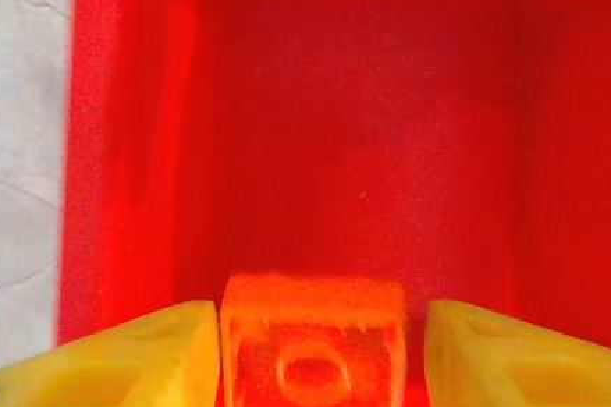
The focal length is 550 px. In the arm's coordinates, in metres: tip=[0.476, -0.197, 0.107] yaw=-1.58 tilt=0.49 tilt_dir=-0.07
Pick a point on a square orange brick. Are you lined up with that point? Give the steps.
Square orange brick: at (313, 346)
Where the gripper would land: (321, 331)
Gap right in the image ≈ -0.001 m
Gap up in the image ≈ -0.002 m
Image right, in the arm's axes = (cos(yaw), sin(yaw)) = (cos(-1.58), sin(-1.58)) = (-0.009, -1.000)
Image up, in the arm's axes = (-sin(yaw), cos(yaw)) = (1.000, -0.009)
Move = gap right × image right + gap up × image up = -0.001 × (-0.009, -1.000) + (-0.002) × (1.000, -0.009) = (-0.002, 0.001) m
Target = tip + move = (0.476, -0.197) + (-0.002, 0.001) = (0.474, -0.196) m
Distance to move = √((-0.002)² + 0.001²) = 0.002 m
Lined up (within 0.02 m)? 0.002 < 0.02, so yes
